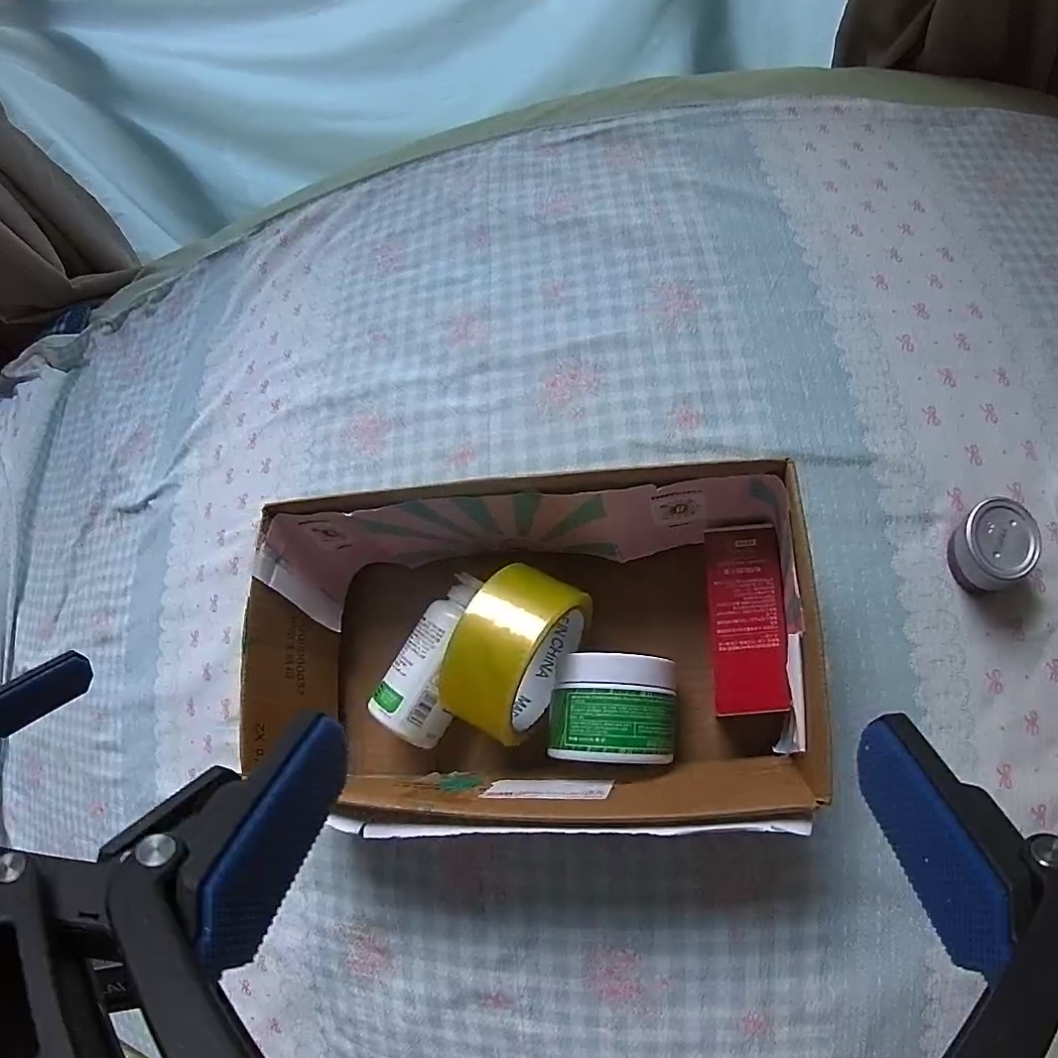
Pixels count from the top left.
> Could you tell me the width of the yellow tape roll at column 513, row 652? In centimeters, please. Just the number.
5.8
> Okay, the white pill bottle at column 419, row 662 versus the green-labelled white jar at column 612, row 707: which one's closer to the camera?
green-labelled white jar
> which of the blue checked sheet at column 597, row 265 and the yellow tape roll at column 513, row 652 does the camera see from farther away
blue checked sheet
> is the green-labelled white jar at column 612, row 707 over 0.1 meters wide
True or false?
false
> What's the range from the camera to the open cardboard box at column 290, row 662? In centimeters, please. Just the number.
34.8
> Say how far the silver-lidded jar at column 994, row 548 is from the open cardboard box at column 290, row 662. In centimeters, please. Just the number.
43.8
